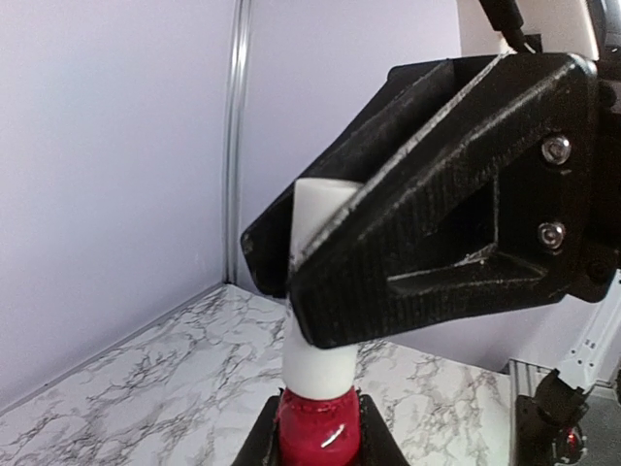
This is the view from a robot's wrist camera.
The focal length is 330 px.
[request] What distance is the point at (115, 420) from the camera at, in cm?
[reply] about 38 cm
[request] What distance is the point at (345, 386) from the camera at, in cm?
[reply] about 7 cm
[request] What distance is the point at (456, 44) from the camera at, in cm?
[reply] about 49 cm
[request] What distance is the point at (339, 79) from the camera at, in cm?
[reply] about 61 cm
[request] What distance is the point at (235, 287) from the camera at, in cm?
[reply] about 81 cm
[request] What distance is the point at (200, 219) from the camera at, in cm?
[reply] about 73 cm
[request] Is the gap between the camera and the point at (223, 225) smaller than 30 cm? Write 1 for yes and 0 for no.
[reply] 0
[request] Could you tell me how far apart the point at (223, 225) and the point at (339, 79) really are, in cm?
[reply] about 45 cm
